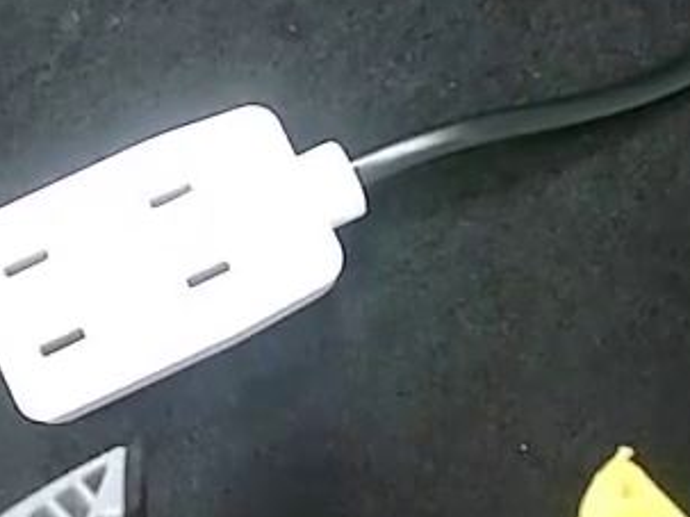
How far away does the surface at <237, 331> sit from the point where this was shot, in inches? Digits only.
5.4
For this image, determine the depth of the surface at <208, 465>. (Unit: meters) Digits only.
0.153
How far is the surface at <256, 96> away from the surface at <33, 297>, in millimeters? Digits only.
49
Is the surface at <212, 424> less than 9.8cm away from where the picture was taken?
no
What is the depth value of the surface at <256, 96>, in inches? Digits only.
6.4
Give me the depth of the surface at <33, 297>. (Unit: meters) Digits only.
0.134
